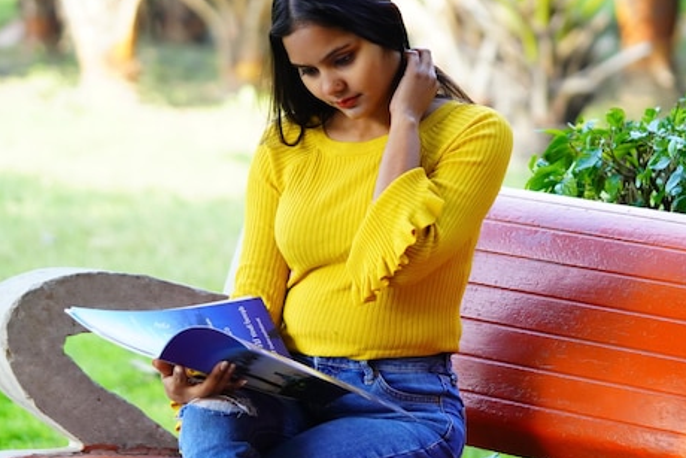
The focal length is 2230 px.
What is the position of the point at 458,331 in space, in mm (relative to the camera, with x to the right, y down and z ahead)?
(213, 190, 4116)

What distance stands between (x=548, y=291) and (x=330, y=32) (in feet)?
2.32

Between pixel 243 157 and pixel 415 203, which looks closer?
pixel 415 203

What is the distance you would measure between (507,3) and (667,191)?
1010cm

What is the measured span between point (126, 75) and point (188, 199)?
478 cm

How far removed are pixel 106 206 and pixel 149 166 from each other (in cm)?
196

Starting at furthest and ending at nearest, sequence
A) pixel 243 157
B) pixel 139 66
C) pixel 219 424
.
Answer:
1. pixel 139 66
2. pixel 243 157
3. pixel 219 424

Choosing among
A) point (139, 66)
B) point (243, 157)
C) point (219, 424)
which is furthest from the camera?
point (139, 66)

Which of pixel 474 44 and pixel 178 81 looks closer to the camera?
pixel 474 44

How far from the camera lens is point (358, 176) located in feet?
13.7

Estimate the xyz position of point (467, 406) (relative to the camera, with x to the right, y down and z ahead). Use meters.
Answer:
(0.24, 0.35, 4.34)

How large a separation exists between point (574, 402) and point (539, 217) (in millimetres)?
471

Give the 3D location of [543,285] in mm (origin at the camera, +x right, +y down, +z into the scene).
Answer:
(391, 110, 4345)

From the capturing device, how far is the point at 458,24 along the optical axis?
50.2 feet

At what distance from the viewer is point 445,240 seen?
389 centimetres

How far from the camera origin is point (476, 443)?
4.38 metres

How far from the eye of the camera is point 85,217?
38.4 feet

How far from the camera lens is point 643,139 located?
478cm

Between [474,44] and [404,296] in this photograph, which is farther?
[474,44]

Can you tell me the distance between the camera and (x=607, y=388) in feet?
13.4

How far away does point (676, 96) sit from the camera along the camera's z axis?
1594 cm

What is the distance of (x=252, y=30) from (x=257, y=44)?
14cm

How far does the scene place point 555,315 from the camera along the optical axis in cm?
428
